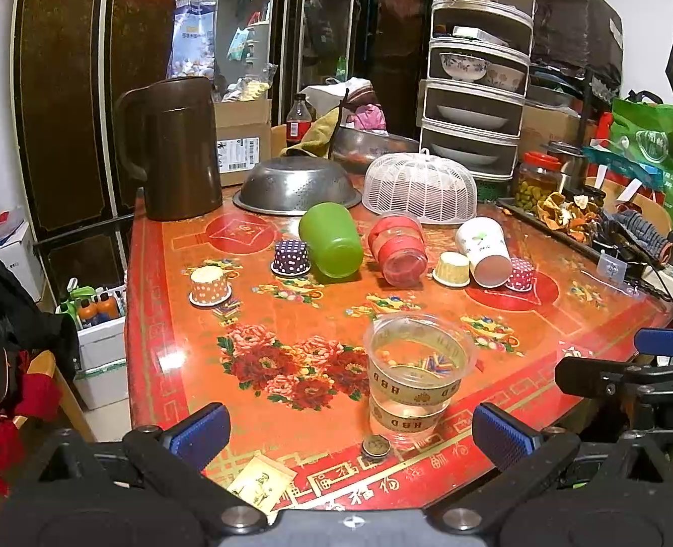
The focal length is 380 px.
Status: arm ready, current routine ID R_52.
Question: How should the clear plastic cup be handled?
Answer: Grip it gently around the sides so the thin plastic doesn't crush.

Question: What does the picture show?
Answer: A robot gripper faces a red floral table holding cups, small paper cake cups, a dark pitcher, an upturned metal bowl and a white mesh cover, with shelves and clutter behind.

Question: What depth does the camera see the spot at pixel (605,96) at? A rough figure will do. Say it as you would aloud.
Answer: Thirty-seven inches.

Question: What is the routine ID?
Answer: R_52

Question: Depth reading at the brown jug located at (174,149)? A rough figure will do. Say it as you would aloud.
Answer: Twenty-three inches.

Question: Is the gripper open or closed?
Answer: It is open.

